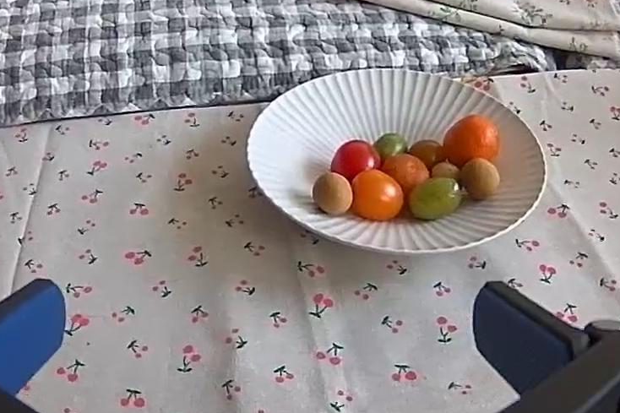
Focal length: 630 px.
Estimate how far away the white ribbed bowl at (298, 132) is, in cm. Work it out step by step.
True size ≈ 21.5 cm
Opposite edges: (248, 161), (545, 161)
Size in the image = 545 − 248 = 297 px
Distance = focal length × true size ÷ size in the image = 630 × 21.5 ÷ 297 = 45.6 cm
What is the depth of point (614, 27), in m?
0.581
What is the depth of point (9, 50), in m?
0.556
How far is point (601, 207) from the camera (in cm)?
43.6
